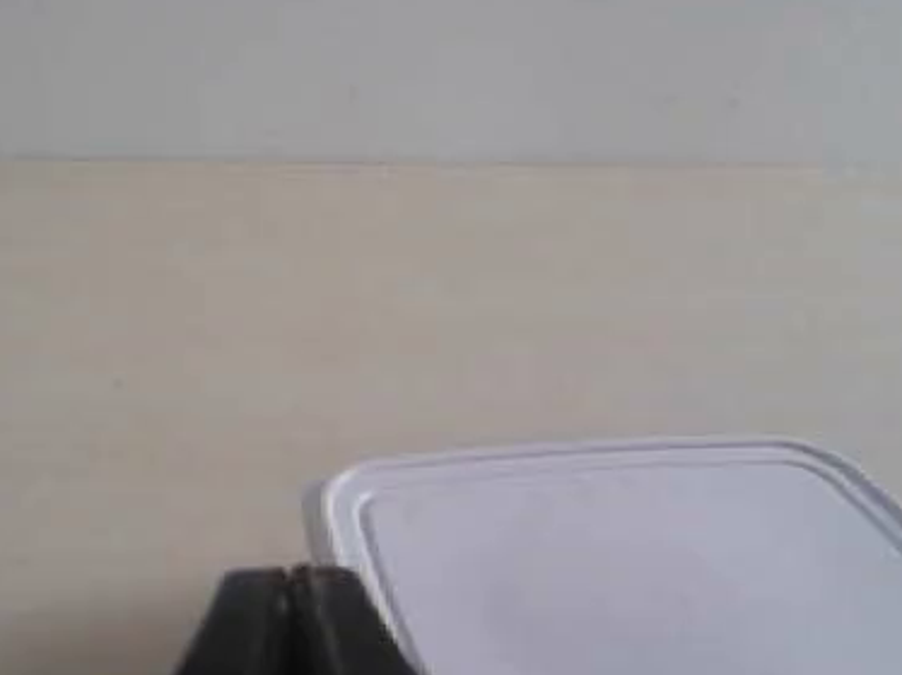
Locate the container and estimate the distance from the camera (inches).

(693, 647), 11.8 inches

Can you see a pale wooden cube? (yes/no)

No.

